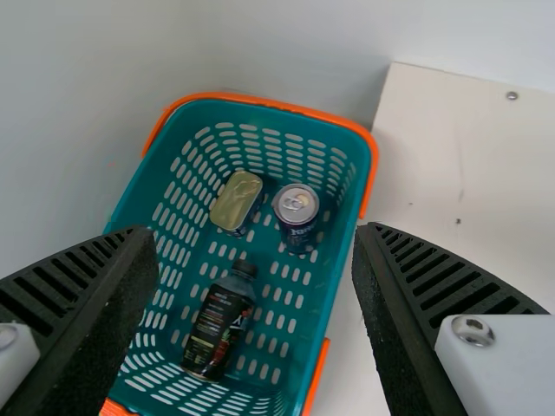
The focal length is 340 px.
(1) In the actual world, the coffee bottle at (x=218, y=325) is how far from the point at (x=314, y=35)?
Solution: It comes to 44 centimeters.
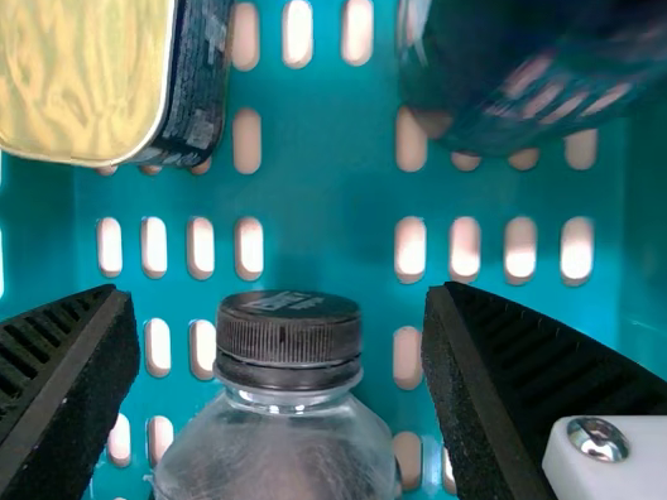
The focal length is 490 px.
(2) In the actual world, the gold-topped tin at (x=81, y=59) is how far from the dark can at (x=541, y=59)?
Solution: It comes to 11 centimeters.
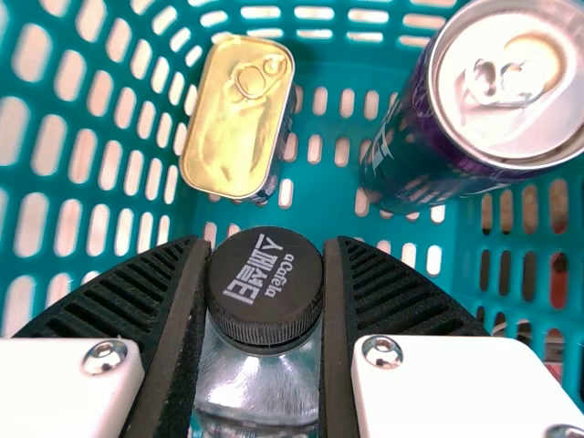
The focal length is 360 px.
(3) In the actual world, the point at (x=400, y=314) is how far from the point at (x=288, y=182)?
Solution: It comes to 19 centimeters.
